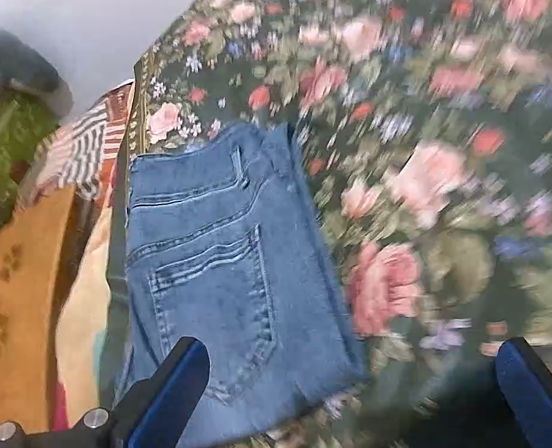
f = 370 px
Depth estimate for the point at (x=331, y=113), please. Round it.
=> The point at (x=331, y=113) sits about 34 centimeters away.
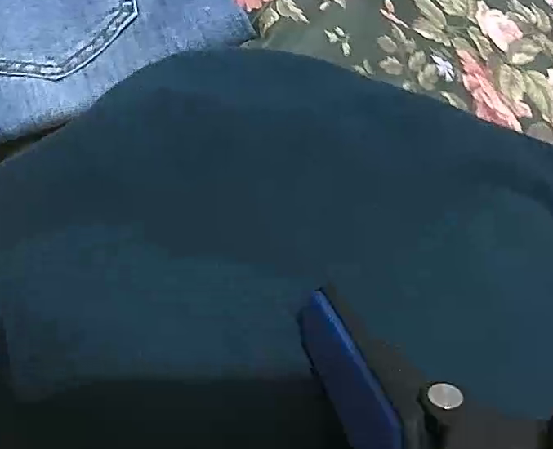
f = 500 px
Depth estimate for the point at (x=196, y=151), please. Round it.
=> The point at (x=196, y=151) sits about 17 centimeters away.
